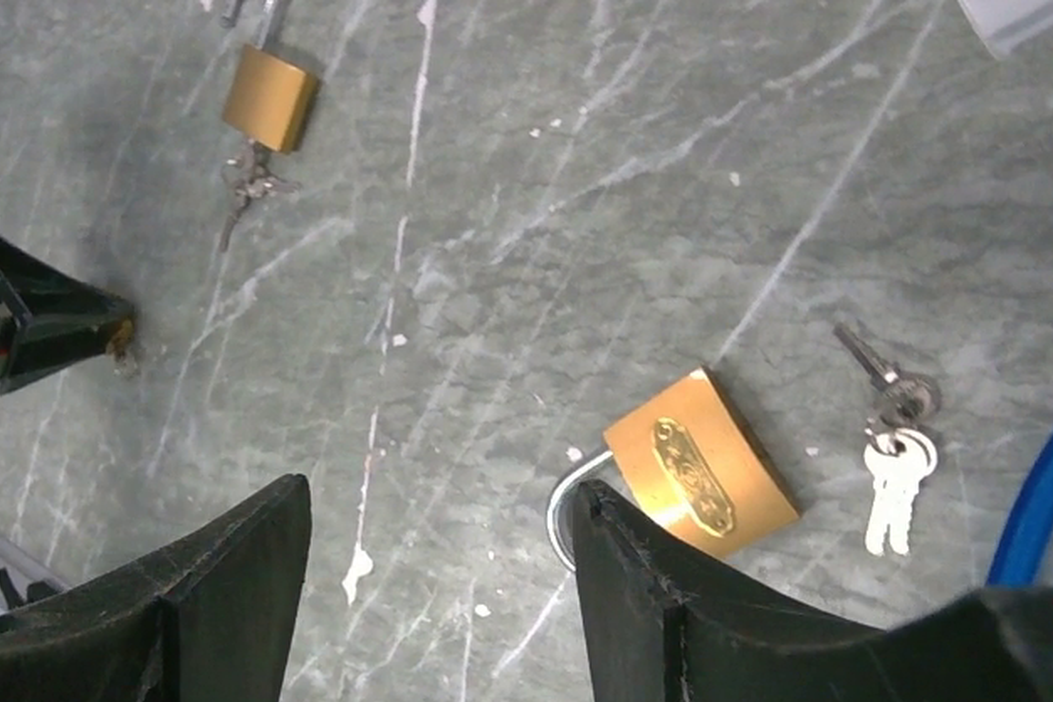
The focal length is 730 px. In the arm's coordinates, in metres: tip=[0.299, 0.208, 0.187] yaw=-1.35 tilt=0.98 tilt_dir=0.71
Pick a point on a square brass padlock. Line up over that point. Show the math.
Square brass padlock: pixel (701, 477)
Where the gripper would land: (698, 433)
Error right in the image ≈ 0.001 m
Error up in the image ≈ -0.017 m
Image right, in the arm's axes = (cos(yaw), sin(yaw)) = (cos(-1.35), sin(-1.35)) = (0.219, -0.976)
Image up, in the arm's axes = (-sin(yaw), cos(yaw)) = (0.976, 0.219)
Move = error right × image right + error up × image up = 0.001 × (0.219, -0.976) + (-0.017) × (0.976, 0.219) = (-0.016, -0.005) m
Target = tip + move = (0.299, 0.208) + (-0.016, -0.005) = (0.283, 0.203) m
Distance to move = √((-0.016)² + (-0.005)²) = 0.017 m
Lined up already (within 0.02 m)? 0.017 < 0.02, so yes
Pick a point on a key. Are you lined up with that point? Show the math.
Key: pixel (909, 402)
Where the gripper would land: (698, 433)
Error right in the image ≈ 0.068 m
Error up in the image ≈ 0.012 m
Image right, in the arm's axes = (cos(yaw), sin(yaw)) = (cos(-1.35), sin(-1.35)) = (0.219, -0.976)
Image up, in the arm's axes = (-sin(yaw), cos(yaw)) = (0.976, 0.219)
Move = error right × image right + error up × image up = 0.068 × (0.219, -0.976) + 0.012 × (0.976, 0.219) = (0.027, -0.064) m
Target = tip + move = (0.299, 0.208) + (0.027, -0.064) = (0.326, 0.144) m
Distance to move = √(0.027² + (-0.064)²) = 0.069 m
Lined up (within 0.02 m)? 0.069 ≥ 0.02, so no
